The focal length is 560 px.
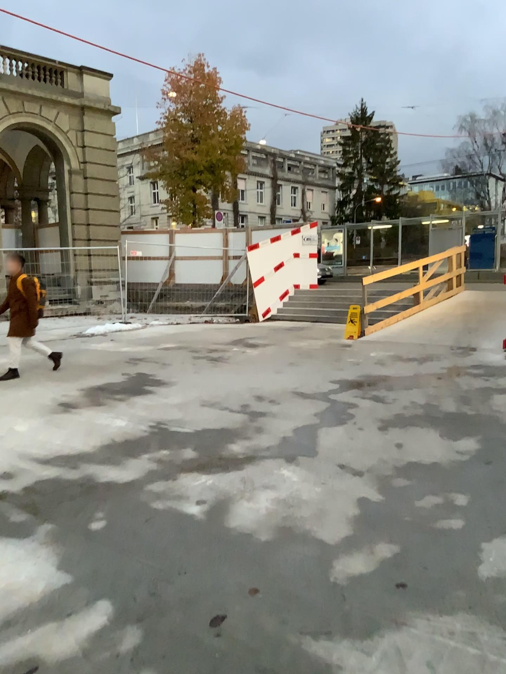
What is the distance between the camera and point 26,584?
102 inches

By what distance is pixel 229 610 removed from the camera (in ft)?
7.68

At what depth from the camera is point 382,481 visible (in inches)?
142

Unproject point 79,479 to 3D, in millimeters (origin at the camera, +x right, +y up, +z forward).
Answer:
(-1185, -1026, 3838)

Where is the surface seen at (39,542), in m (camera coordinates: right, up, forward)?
(-1.13, -1.14, 2.99)

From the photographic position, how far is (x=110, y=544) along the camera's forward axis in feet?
9.58

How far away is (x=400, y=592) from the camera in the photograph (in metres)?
2.41

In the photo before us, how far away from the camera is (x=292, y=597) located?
7.89 feet

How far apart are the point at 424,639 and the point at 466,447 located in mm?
2220

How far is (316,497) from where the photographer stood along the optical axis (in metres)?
3.41

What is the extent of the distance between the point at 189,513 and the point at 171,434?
5.13 feet

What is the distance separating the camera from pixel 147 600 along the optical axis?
2.44m

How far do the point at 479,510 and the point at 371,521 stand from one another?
2.06 ft

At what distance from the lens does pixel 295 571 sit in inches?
103

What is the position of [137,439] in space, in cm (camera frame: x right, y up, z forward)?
(-96, -92, 466)
